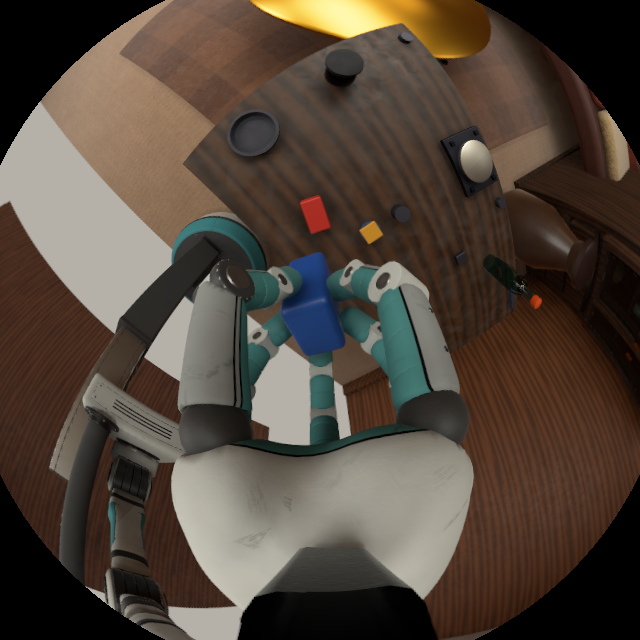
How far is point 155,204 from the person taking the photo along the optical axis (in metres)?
0.951

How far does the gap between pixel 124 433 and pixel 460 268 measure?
3.033 feet

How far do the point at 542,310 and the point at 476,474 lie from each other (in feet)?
4.807

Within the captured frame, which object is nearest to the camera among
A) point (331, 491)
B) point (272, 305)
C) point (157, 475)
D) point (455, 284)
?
point (331, 491)

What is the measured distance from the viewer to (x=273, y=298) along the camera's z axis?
94 mm

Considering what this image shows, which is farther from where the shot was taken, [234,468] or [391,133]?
[391,133]

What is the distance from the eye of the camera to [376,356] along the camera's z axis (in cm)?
12.7

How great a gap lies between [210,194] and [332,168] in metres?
1.018

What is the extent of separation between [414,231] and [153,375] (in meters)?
2.658

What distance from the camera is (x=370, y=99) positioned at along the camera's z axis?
249 mm

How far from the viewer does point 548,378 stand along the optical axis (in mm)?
885

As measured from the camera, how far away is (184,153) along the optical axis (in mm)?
793

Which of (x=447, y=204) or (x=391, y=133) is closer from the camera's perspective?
(x=391, y=133)

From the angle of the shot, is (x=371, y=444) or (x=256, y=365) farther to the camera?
(x=256, y=365)

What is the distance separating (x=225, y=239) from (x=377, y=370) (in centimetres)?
175.2

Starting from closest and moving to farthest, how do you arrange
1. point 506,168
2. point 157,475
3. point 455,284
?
point 455,284 → point 506,168 → point 157,475

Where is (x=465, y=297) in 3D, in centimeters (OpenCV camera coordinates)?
(45.6, -7.1, 56.2)

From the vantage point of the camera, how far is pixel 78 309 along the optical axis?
1.245m

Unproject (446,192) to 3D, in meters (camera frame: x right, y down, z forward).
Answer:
(0.291, -0.293, 0.371)

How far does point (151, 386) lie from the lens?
5.774 ft

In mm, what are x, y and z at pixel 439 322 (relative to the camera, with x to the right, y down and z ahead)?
(388, 8, 622)

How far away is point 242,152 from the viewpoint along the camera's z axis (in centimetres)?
30.1

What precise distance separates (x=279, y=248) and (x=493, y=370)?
5.845ft
